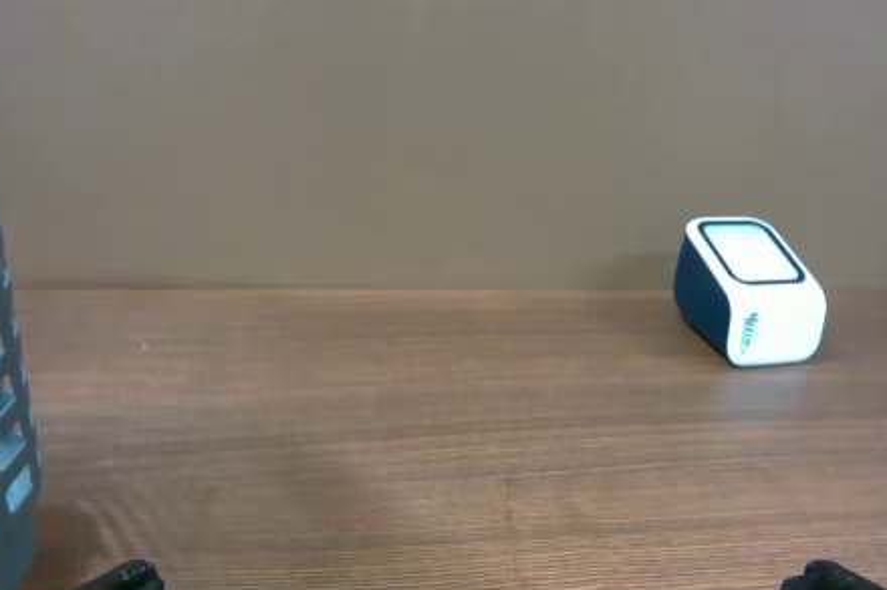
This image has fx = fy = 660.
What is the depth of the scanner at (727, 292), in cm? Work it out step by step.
True span ~ 11.9 cm
Endpoints: (674, 292), (823, 292)
Apparent span = 823 - 674 = 149 px
Distance = focal length * true span / apparent span = 660 * 11.9 / 149 = 52.7 cm
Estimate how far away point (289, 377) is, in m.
0.47
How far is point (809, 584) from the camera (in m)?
0.09
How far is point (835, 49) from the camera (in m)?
0.56
